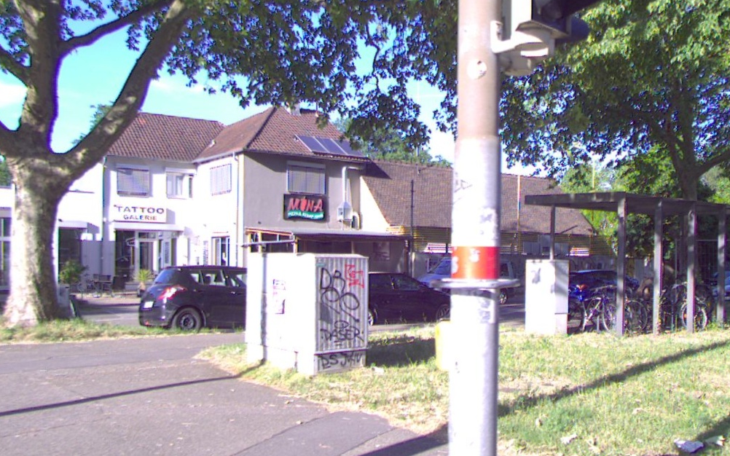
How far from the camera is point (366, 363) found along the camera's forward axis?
8.92 m

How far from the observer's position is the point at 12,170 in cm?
1363

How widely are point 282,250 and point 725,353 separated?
22.9ft

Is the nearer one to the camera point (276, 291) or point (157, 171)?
point (276, 291)

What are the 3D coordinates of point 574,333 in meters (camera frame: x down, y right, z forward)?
(1.92, 3.99, 13.50)

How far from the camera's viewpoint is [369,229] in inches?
1444

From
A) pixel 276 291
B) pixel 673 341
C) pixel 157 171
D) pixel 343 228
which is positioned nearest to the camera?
pixel 276 291

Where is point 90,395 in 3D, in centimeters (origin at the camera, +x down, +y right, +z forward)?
(164, -277, 741)

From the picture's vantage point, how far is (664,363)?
9.51 metres

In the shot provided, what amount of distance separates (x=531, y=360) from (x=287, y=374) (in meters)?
3.39

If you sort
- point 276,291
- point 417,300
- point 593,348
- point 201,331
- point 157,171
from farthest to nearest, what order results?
point 157,171 > point 417,300 > point 201,331 > point 593,348 > point 276,291

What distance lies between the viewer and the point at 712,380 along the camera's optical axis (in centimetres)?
845

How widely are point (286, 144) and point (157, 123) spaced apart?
35.9 feet

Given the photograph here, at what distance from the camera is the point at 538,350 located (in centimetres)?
1046

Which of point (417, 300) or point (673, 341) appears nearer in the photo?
point (673, 341)

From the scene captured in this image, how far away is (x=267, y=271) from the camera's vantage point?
9.03 meters

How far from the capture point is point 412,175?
3966cm

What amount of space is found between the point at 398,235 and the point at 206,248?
415 inches

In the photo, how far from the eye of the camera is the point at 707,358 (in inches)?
409

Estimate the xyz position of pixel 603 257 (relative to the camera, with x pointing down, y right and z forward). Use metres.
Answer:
(1.67, 14.02, 41.80)

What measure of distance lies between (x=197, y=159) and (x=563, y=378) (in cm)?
3185

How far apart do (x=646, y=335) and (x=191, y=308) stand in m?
8.84

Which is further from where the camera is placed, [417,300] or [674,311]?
[417,300]
